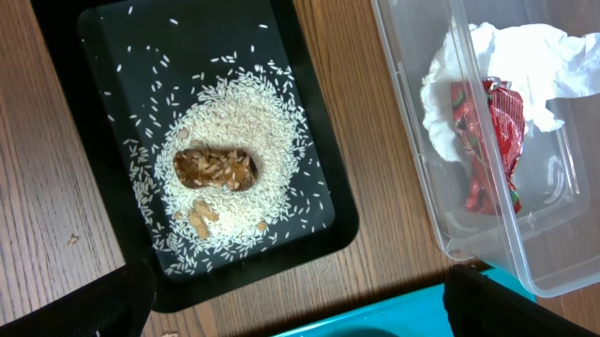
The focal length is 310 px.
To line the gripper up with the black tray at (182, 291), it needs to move 10.3 cm left.
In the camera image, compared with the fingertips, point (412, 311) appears lower.
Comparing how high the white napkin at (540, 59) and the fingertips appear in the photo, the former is higher.
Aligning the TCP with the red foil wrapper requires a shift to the right.
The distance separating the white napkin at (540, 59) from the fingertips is 34.3 cm.
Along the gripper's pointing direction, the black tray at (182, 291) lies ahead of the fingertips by 12.1 cm.
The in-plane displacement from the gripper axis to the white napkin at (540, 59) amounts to 23.7 cm right and 3.9 cm up.
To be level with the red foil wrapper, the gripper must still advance 19.0 cm.
